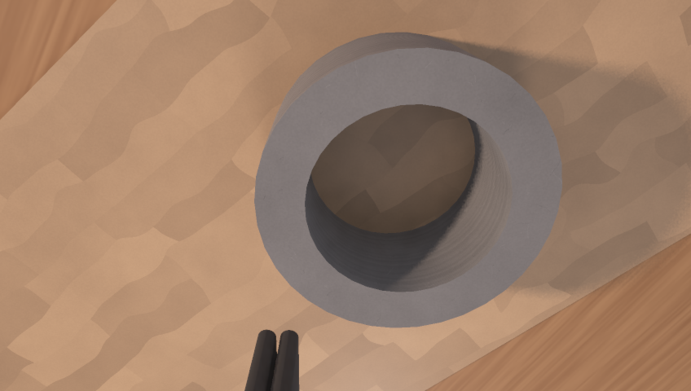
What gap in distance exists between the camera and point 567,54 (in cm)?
20.0

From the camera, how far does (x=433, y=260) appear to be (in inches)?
8.05

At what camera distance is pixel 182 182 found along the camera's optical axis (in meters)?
0.22

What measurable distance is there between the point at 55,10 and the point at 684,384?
381 millimetres

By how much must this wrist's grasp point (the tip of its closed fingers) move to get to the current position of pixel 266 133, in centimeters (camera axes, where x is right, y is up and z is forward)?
(-2.2, 6.2, 11.9)

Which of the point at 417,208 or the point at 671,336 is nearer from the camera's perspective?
the point at 417,208

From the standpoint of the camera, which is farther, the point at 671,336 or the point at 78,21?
the point at 671,336

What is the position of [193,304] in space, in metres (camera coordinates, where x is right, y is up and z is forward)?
(-0.079, -0.057, 0.247)

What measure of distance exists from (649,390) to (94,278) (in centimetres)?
32.3

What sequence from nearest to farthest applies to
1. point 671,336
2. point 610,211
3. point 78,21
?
point 78,21 < point 610,211 < point 671,336

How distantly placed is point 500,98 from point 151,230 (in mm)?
168

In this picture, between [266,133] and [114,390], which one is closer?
[266,133]

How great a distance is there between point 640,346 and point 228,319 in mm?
232

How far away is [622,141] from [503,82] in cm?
9.8

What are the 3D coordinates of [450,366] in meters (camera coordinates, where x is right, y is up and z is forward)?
(0.060, -0.098, 0.271)

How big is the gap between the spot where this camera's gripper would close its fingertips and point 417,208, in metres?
0.15

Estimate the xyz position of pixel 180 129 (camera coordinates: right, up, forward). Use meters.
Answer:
(-0.072, 0.029, 0.207)

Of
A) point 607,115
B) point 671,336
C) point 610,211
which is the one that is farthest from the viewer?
point 671,336

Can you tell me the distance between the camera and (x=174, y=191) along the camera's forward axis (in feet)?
0.72

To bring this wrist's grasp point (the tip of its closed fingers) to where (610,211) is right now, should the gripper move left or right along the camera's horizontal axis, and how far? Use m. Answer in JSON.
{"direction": "right", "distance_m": 0.142}

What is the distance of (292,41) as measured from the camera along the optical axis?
0.636 ft

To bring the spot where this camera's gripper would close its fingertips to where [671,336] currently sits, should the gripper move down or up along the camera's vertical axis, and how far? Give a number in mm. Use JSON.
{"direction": "down", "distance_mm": 46}

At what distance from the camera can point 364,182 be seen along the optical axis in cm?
22.1

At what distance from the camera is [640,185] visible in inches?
8.92

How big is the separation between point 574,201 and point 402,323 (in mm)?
106

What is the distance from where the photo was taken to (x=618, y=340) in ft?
0.88

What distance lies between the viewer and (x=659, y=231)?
0.24 m
